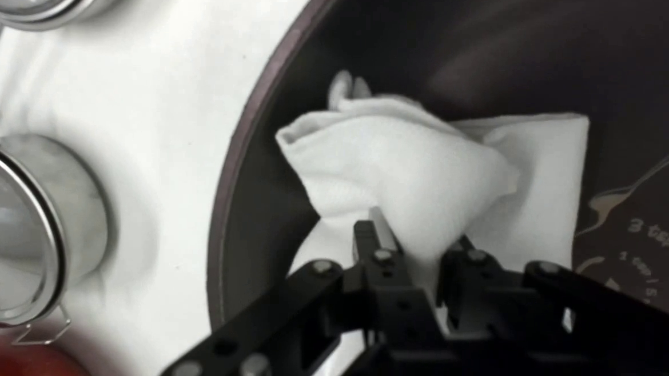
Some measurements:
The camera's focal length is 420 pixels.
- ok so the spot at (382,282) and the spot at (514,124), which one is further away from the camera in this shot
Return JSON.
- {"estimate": "spot at (514,124)"}
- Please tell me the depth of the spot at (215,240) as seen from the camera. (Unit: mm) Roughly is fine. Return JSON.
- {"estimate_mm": 160}
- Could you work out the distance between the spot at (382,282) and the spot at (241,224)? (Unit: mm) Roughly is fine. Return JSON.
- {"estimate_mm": 72}
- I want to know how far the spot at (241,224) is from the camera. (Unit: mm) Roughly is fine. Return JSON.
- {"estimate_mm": 163}
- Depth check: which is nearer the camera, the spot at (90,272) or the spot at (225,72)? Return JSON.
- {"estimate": "spot at (225,72)"}
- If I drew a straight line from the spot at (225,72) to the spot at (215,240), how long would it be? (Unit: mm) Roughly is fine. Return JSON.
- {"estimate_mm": 81}
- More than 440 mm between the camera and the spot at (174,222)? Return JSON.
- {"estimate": false}
